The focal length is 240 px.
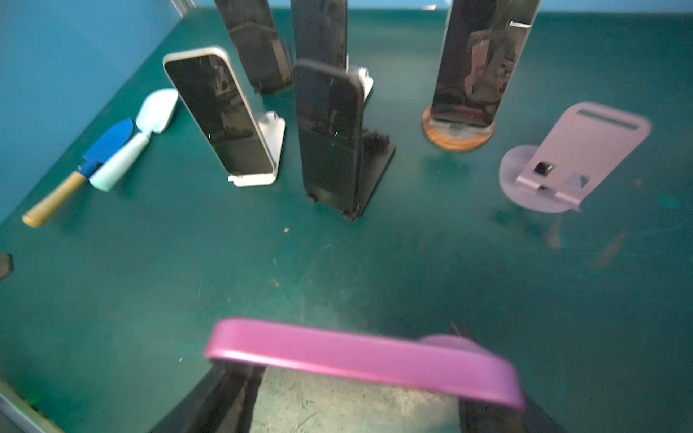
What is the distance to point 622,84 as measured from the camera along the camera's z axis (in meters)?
0.318

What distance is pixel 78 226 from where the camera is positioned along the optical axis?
1.228 feet

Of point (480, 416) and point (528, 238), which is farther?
point (528, 238)

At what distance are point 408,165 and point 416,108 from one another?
0.095 meters

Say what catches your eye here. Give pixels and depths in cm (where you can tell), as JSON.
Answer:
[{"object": "lilac phone stand", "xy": [577, 157], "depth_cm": 21.7}, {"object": "pink phone", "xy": [359, 358]}]

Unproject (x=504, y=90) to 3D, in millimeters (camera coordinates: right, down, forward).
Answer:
(159, -104, 247)

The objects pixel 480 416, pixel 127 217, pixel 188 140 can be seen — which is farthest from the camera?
pixel 188 140

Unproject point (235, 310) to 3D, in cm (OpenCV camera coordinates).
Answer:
(-12.9, 11.9, 28.0)

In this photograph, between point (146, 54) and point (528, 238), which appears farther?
point (146, 54)

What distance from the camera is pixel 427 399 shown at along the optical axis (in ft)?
0.717

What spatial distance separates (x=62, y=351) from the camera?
0.963 ft

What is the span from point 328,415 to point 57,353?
33.9cm

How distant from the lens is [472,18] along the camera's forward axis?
222 mm

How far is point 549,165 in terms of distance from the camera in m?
0.240

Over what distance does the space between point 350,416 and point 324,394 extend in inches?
1.14

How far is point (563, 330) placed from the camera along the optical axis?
223mm

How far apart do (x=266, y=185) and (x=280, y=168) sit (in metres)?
0.031

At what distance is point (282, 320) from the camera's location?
26.8 centimetres
